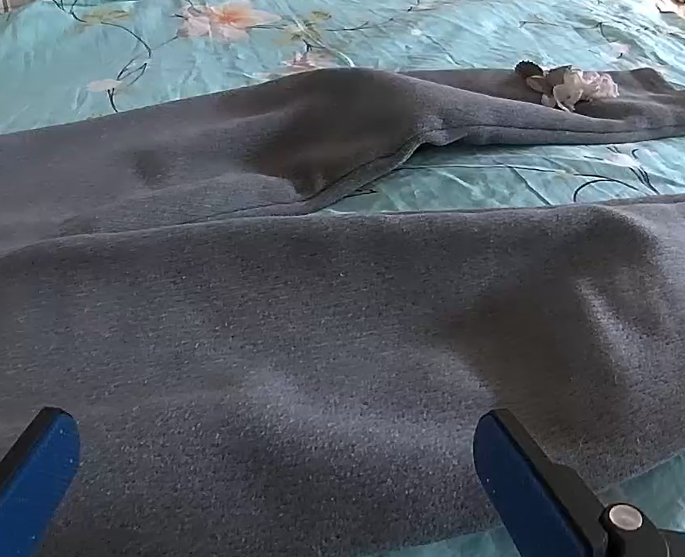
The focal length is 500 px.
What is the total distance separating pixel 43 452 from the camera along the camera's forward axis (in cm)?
8.5

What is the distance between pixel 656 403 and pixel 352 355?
0.115 metres

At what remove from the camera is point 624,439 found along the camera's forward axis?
0.455 ft

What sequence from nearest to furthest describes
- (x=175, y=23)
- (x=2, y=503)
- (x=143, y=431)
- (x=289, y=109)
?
(x=2, y=503), (x=143, y=431), (x=289, y=109), (x=175, y=23)

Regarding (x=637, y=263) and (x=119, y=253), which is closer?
(x=637, y=263)

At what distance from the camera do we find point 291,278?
8.15 inches

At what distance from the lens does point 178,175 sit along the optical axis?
28.1cm

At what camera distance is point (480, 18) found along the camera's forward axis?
0.450 m

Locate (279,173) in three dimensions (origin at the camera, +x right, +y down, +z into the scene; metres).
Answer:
(-0.036, -0.061, 0.284)

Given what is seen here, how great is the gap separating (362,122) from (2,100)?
1.210 feet

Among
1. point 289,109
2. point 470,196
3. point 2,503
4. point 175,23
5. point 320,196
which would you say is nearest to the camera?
point 2,503

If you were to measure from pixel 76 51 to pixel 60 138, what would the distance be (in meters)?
0.218

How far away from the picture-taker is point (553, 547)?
0.245 ft

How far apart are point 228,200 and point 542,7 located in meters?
0.465

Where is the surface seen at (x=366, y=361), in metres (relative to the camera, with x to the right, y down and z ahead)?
(0.009, 0.030, 0.183)

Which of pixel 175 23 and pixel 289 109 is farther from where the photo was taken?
pixel 175 23

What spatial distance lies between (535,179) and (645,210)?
6.4 centimetres

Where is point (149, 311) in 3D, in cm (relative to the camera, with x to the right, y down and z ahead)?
(-8.2, 1.4, 20.2)

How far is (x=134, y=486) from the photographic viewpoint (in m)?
0.137

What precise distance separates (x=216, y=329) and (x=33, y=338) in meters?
0.088

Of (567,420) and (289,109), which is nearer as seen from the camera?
(567,420)

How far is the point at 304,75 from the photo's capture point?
0.317m

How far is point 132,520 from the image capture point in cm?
13.2
